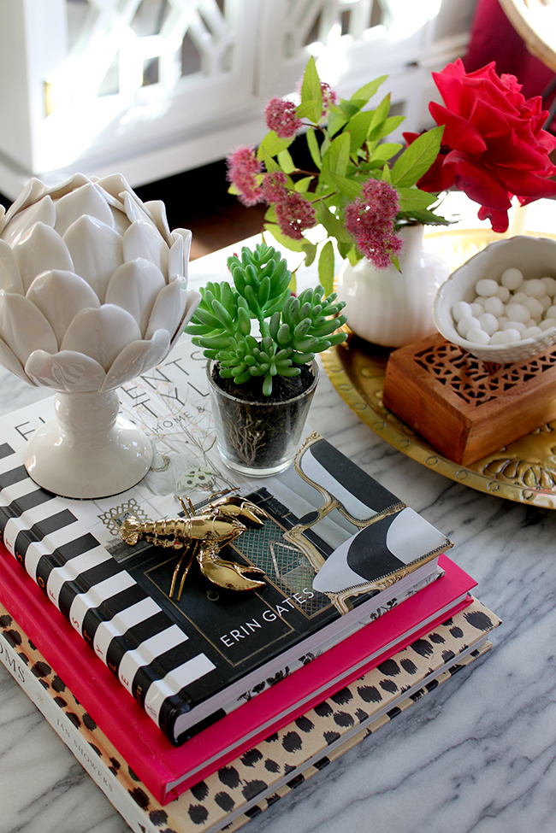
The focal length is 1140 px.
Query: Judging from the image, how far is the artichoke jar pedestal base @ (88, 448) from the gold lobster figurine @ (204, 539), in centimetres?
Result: Looks like 9.9 centimetres.
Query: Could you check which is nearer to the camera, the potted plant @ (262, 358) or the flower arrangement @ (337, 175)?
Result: The potted plant is closer.
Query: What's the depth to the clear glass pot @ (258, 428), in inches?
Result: Close to 27.9 inches.
